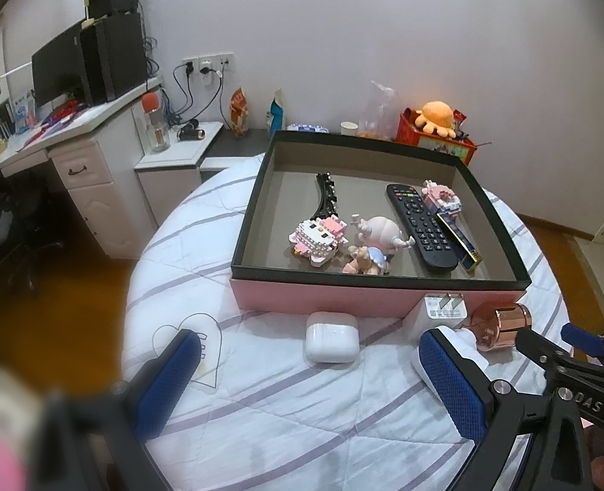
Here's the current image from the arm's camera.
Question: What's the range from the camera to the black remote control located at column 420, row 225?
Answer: 0.279 metres

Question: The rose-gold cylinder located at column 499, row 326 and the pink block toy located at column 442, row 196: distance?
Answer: 0.196 metres

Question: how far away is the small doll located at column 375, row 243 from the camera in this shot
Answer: 0.240 metres

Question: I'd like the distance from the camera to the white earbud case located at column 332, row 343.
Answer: 0.190 metres

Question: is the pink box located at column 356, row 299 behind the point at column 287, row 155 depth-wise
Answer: no

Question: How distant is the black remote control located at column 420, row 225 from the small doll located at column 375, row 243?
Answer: 0.081 metres

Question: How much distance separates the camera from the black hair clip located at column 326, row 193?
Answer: 0.311 metres

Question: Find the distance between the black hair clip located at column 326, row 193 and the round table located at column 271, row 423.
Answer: 0.249 metres

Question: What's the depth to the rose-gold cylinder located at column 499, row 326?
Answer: 0.173 metres

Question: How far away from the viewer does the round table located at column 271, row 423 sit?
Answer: 0.159 metres

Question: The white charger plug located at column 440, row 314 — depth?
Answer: 0.178 metres

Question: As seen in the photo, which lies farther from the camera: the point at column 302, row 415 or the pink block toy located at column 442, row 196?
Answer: the pink block toy located at column 442, row 196

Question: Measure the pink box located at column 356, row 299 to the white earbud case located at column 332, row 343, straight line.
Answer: 0.039 metres

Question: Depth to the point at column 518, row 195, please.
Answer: 1.325 metres

